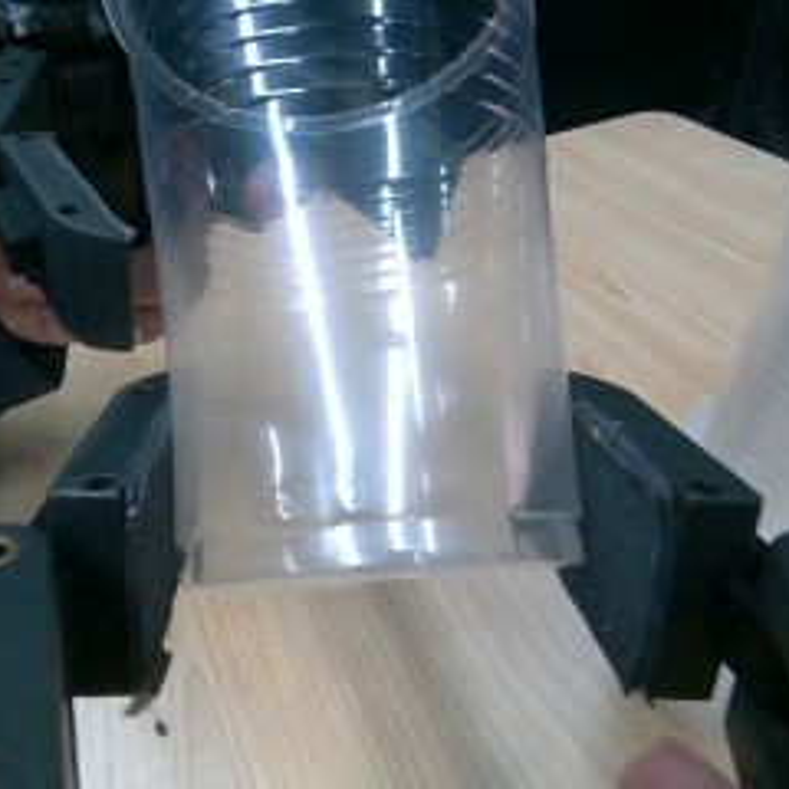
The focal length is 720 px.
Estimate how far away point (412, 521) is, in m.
0.077
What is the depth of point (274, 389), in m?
0.080
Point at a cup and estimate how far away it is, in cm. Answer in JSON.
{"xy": [340, 116], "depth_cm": 7.8}
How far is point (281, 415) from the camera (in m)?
0.080
